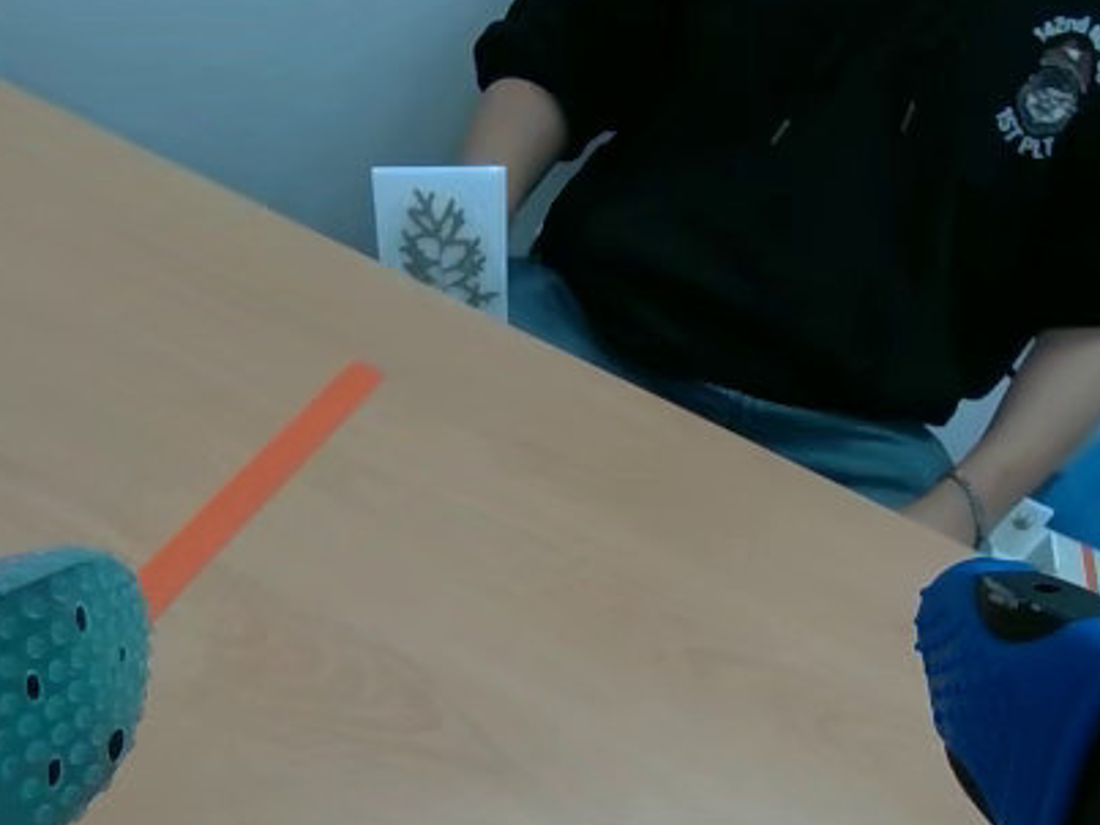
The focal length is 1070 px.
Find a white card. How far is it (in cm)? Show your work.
Pixel: (438, 217)
Edges: (378, 243), (506, 243)
Span in the image = 506 - 378 = 128 px
Physical span ≈ 9.7 cm
Distance = focal length × physical span / span in the image = 1070 × 9.7 / 128 = 81.1 cm
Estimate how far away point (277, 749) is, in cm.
42.2
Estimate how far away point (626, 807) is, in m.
0.466
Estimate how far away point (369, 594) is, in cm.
49.5
